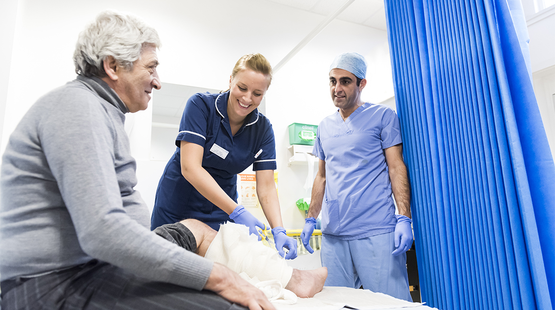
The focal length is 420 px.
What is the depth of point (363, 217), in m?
2.093
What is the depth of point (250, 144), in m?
2.169
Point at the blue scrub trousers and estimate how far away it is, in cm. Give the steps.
Position in the image: (365, 264)
Edges: (321, 251), (408, 278)
Size in the image = √((408 - 321)² + (278 - 251)²) = 91 px
Actual size ≈ 44.1 cm
Depth = focal length · actual size / size in the image = 420 · 44.1 / 91 = 203.5 cm
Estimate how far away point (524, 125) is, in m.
1.604
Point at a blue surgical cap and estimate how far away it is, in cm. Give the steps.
Position in the image: (350, 64)
Edges: (333, 59), (365, 68)
Size in the image = √((365 - 333)² + (68 - 59)²) = 33 px
Actual size ≈ 18.9 cm
Depth = focal length · actual size / size in the image = 420 · 18.9 / 33 = 240.5 cm
